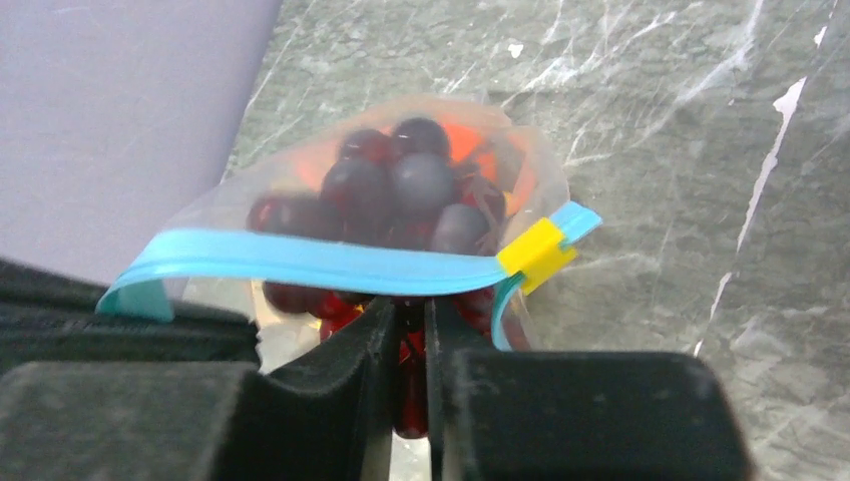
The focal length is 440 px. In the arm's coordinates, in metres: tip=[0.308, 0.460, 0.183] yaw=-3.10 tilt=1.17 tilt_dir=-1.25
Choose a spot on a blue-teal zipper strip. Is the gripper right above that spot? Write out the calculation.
Blue-teal zipper strip: pixel (186, 253)
Going straight down, the gripper lands at: (416, 293)
Offset right in the picture ≈ -0.008 m
Offset up in the picture ≈ 0.003 m
Picture right, in the arm's axes = (cos(yaw), sin(yaw)) = (cos(-3.10), sin(-3.10)) = (-0.999, -0.042)
Picture up, in the arm's axes = (-sin(yaw), cos(yaw)) = (0.042, -0.999)
Move = offset right * picture right + offset up * picture up = -0.008 * (-0.999, -0.042) + 0.003 * (0.042, -0.999) = (0.008, -0.003) m
Goal = tip + move = (0.308, 0.460) + (0.008, -0.003) = (0.316, 0.457) m
Distance to move = sqrt(0.008^2 + (-0.003)^2) = 0.009 m
Lined up (within 0.02 m)? 0.009 < 0.02, so yes
